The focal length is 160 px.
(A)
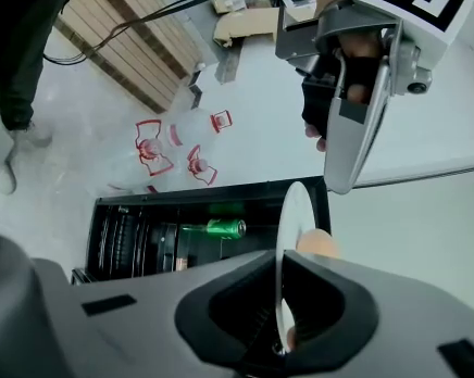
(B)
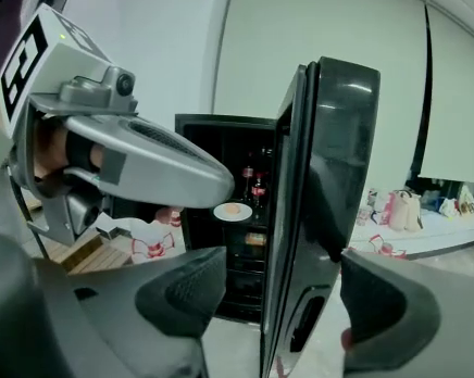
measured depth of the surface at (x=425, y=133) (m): 0.761
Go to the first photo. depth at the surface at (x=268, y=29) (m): 0.969
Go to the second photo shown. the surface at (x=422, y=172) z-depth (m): 0.858
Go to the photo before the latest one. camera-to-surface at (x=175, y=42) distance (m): 0.920
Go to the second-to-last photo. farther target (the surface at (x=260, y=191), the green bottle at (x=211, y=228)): green bottle at (x=211, y=228)
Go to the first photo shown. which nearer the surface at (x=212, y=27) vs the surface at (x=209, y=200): surface at (x=209, y=200)
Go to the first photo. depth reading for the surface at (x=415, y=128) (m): 0.483
